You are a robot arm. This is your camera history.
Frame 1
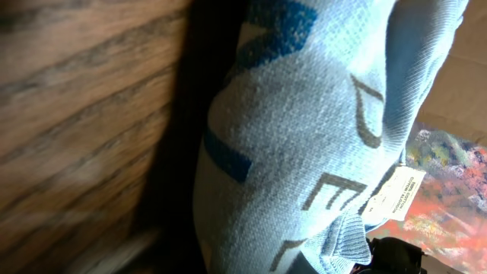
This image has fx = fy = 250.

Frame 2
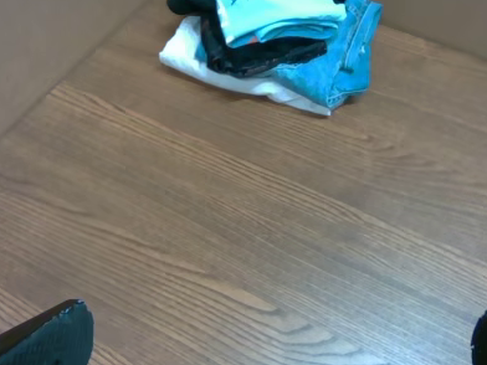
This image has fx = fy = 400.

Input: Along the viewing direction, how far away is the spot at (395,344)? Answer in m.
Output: 0.431 m
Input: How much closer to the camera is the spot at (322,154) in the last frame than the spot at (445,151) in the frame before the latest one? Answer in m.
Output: 0.261 m
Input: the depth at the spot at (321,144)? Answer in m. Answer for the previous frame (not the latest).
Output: 0.065 m
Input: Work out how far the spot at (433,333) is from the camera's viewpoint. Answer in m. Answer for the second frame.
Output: 0.434 m
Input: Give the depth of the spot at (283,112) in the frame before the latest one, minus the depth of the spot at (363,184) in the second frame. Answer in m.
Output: -0.474 m
